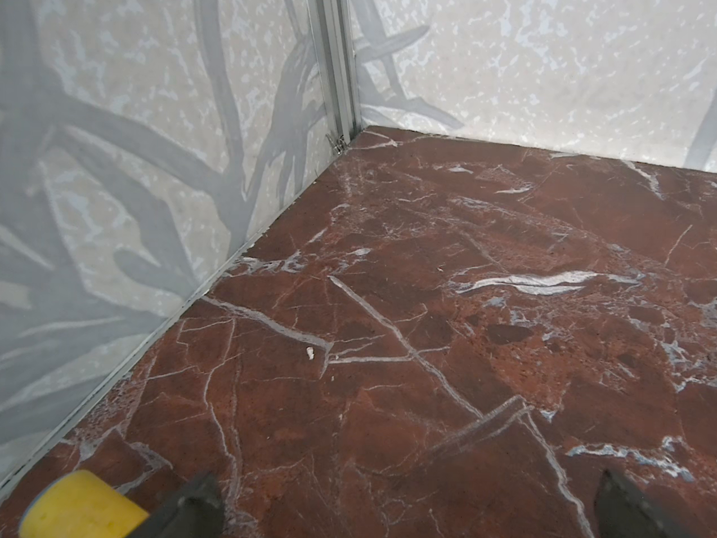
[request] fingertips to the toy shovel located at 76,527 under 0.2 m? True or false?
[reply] true
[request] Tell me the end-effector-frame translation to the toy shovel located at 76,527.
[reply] left: 0.119 m; down: 0.050 m; forward: 0.025 m
